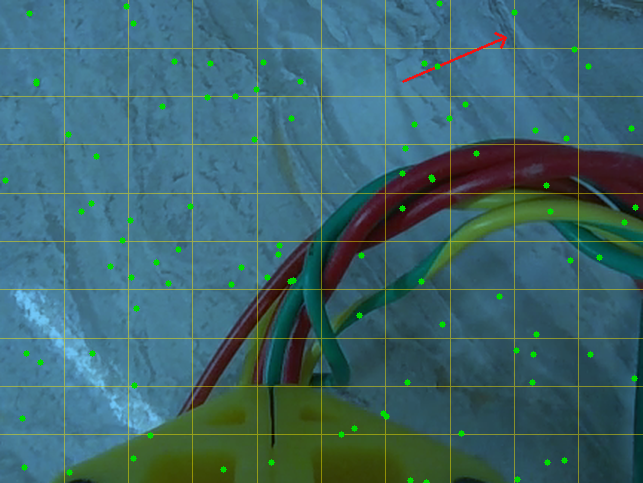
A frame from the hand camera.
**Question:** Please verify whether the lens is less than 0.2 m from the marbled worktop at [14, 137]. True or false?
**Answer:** True

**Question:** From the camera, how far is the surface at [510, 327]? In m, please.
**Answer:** About 0.122 m from the camera.

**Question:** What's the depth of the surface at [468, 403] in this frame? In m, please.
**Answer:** Roughly 0.123 m from the viewpoint.

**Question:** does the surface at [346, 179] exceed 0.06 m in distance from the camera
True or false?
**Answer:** True

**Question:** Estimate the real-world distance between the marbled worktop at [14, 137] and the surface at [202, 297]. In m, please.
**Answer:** The distance is about 0.063 m.

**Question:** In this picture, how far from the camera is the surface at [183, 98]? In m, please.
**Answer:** About 0.132 m from the camera.

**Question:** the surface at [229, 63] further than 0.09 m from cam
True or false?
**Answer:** True

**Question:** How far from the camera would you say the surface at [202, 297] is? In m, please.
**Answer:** About 0.129 m.

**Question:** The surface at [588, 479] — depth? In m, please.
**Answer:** About 0.120 m.

